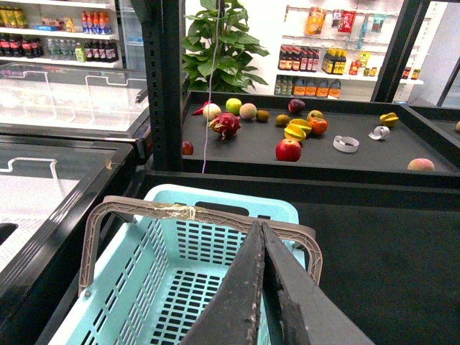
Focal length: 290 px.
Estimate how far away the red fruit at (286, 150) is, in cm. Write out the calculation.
Physical size ≈ 9.2 cm
Edges: (276, 150), (301, 150)
Size in the image = 301 − 276 = 25 px
Distance from the camera = focal length × physical size / size in the image = 290 × 9.2 / 25 = 106.7 cm
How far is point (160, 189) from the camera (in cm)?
57.1
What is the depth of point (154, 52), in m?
0.681
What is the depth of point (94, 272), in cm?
38.1
